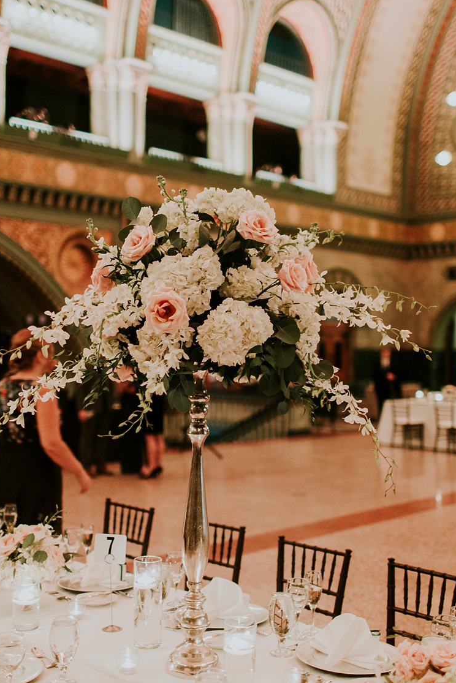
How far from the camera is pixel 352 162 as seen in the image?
1836 centimetres

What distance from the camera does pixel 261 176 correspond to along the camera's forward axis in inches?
650

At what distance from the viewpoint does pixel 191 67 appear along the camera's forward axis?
15.2 metres

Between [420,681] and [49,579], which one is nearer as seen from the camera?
[420,681]

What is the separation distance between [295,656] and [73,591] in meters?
0.97

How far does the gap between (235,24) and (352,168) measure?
4531 millimetres

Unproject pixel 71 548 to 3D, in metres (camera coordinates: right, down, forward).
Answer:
(-0.58, 0.76, 3.04)

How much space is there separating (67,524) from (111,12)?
9674 millimetres

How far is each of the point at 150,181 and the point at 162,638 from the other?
12231 millimetres

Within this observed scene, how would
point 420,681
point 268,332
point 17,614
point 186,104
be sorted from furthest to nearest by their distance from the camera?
point 186,104 > point 17,614 > point 268,332 > point 420,681

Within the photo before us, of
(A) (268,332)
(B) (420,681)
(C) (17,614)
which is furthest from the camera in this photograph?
(C) (17,614)

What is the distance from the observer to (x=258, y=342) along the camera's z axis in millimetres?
2242

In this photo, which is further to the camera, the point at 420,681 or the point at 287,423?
the point at 287,423

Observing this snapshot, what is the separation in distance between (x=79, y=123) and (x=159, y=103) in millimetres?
1648

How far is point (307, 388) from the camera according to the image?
8.18 ft

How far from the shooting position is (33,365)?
4.33 metres

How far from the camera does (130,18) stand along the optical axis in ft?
44.8

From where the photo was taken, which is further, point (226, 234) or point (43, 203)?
point (43, 203)

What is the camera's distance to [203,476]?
246 cm

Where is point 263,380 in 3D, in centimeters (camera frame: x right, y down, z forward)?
(10, 11, 238)

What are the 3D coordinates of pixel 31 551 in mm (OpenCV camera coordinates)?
(-666, 713, 2802)

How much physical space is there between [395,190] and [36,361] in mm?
16194

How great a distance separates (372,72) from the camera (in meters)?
18.2
